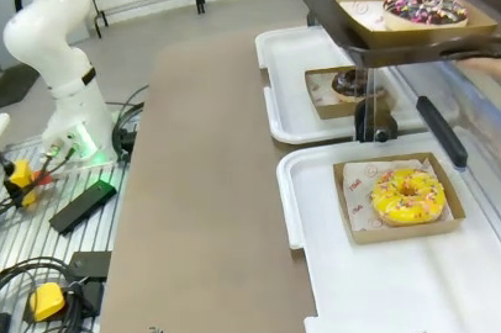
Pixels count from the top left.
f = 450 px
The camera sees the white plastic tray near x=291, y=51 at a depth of 0.93 m.
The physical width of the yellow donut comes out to 0.09 m.
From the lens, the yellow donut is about 0.53 m away.
